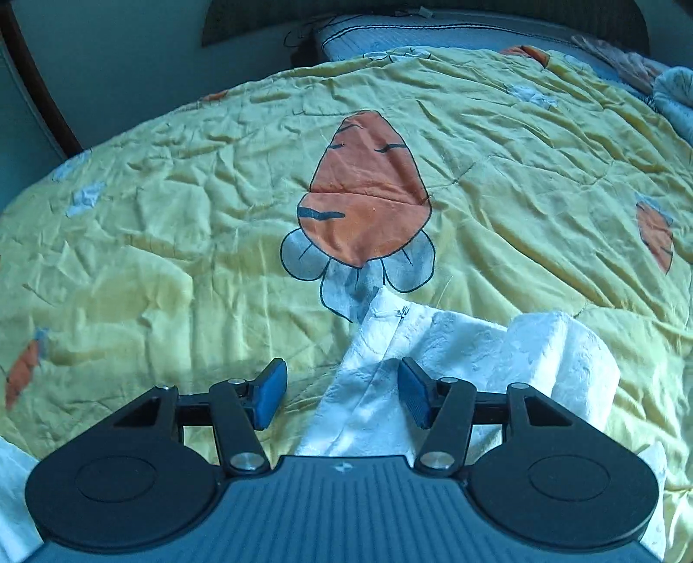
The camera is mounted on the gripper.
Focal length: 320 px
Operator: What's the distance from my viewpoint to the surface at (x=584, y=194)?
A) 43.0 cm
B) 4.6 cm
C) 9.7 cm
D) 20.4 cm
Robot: D
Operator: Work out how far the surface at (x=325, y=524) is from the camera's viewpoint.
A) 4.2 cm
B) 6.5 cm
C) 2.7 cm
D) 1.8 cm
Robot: A
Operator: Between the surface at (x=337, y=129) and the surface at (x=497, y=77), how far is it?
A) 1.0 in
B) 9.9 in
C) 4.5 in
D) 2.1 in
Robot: B
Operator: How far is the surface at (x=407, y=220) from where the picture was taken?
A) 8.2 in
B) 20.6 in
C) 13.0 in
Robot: A
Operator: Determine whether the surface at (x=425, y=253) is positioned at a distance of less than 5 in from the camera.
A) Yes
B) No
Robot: B
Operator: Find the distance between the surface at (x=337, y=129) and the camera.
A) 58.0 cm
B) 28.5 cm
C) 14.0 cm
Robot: B
